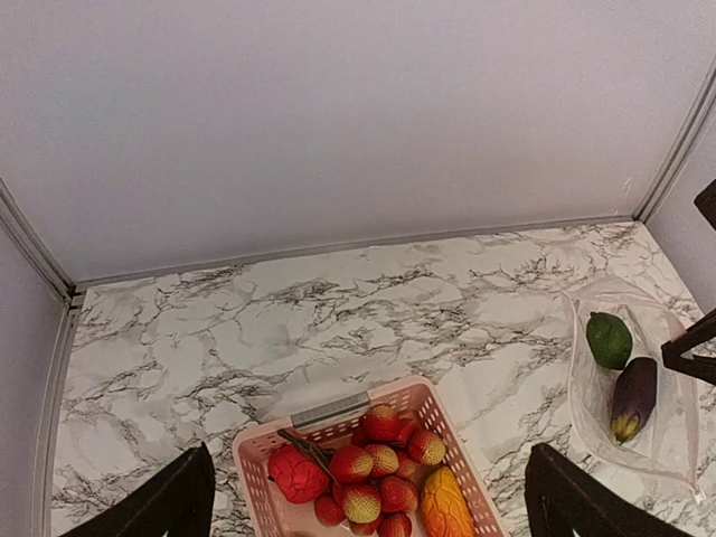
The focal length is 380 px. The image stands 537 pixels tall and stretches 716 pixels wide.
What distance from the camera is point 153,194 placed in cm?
47.3

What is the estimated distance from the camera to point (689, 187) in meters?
0.553

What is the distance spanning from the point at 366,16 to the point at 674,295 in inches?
27.41

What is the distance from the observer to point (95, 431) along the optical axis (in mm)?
388

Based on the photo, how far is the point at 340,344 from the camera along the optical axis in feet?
1.610

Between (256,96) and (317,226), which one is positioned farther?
(317,226)

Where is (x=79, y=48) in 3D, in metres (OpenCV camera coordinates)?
(-0.326, -0.260, 0.292)

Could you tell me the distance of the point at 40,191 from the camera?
1.348 ft

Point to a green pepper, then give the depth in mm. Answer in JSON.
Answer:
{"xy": [609, 338], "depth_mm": 440}

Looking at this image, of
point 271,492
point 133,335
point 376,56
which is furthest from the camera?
point 133,335

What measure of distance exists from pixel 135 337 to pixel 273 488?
0.983ft

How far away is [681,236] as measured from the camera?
23.31 inches

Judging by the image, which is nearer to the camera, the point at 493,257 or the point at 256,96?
the point at 256,96

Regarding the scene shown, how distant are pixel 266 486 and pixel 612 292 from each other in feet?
1.967

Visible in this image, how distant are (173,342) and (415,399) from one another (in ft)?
1.106

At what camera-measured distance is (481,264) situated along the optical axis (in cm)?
58.2

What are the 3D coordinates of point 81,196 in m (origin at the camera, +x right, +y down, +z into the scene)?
(-0.417, -0.117, 0.439)

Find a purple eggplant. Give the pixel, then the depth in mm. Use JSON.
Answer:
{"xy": [633, 397], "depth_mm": 364}

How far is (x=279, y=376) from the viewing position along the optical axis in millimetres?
458
